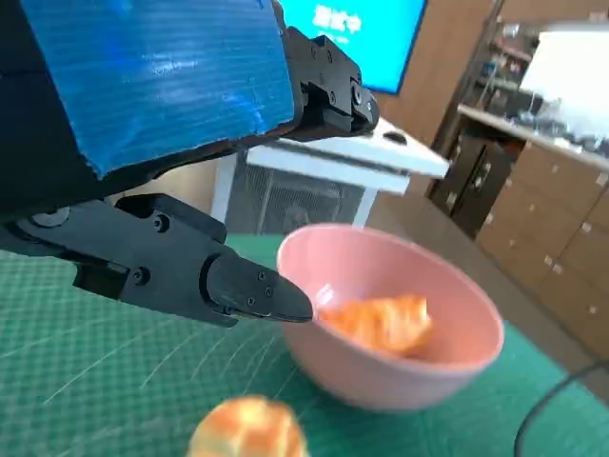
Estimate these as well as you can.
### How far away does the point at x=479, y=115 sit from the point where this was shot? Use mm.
2905 millimeters

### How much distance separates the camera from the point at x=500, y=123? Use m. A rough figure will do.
2.69 meters

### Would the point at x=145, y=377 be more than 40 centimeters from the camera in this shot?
no

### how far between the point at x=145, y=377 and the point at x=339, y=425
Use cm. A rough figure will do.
15 centimeters

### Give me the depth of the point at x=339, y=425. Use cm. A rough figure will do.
29 centimeters

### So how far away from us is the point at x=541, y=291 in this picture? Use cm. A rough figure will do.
197 centimeters

